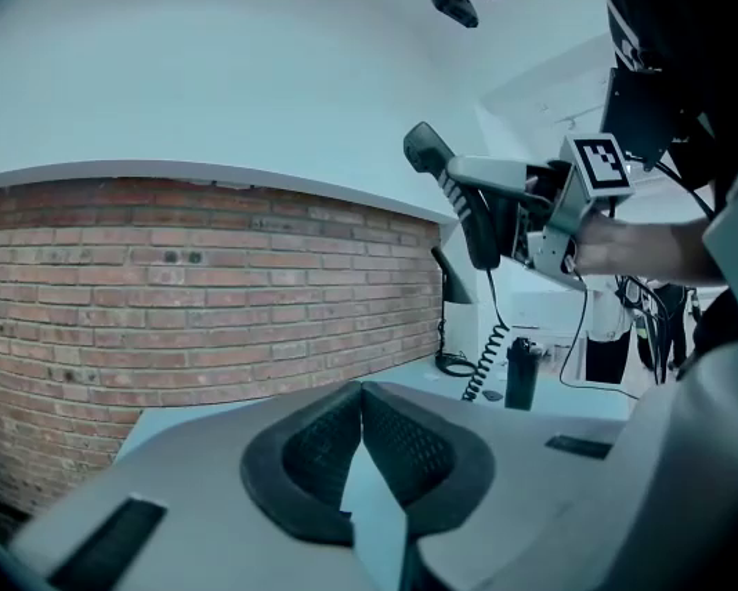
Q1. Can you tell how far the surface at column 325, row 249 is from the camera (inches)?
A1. Approx. 28.0 in.

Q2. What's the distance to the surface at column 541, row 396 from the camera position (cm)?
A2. Approx. 51.4 cm.

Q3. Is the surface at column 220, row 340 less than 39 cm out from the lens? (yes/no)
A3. No.

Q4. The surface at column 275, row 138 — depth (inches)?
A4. Approx. 18.5 in.

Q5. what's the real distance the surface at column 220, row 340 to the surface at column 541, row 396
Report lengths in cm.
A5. Approx. 97.2 cm.

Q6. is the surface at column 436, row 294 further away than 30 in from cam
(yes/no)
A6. Yes.

